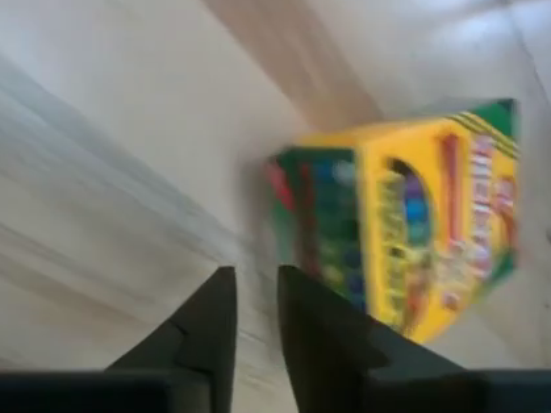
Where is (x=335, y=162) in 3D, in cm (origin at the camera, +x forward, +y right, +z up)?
(11.0, 1.5, 1.1)

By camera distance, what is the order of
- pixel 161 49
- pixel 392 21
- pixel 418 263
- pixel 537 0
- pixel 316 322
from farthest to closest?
pixel 537 0 → pixel 392 21 → pixel 418 263 → pixel 161 49 → pixel 316 322

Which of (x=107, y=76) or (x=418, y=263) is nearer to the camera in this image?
(x=107, y=76)

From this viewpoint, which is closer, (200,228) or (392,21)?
(200,228)

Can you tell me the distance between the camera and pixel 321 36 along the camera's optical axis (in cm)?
13.3

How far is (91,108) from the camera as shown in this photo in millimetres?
88

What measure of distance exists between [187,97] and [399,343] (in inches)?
2.85

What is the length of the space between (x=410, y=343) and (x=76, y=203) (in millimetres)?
71

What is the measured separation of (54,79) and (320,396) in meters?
0.08

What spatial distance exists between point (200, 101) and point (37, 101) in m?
0.04

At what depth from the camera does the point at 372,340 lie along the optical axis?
6.9 centimetres

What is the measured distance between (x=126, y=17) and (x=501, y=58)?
0.622 feet

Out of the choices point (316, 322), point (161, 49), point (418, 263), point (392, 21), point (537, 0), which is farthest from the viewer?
point (537, 0)

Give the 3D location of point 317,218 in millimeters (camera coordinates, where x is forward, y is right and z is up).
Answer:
(117, 11, -3)

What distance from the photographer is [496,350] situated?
25.6cm

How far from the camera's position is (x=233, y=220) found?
0.12 m

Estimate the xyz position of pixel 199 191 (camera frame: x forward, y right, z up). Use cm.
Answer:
(10.9, -2.0, 0.4)

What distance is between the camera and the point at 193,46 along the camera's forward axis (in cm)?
10.4

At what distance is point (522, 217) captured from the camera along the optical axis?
10.15 inches

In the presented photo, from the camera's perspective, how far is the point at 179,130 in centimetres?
10.3

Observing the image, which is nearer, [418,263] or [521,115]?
[418,263]

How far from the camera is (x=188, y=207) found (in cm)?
10.8

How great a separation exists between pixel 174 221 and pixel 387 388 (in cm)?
6.8
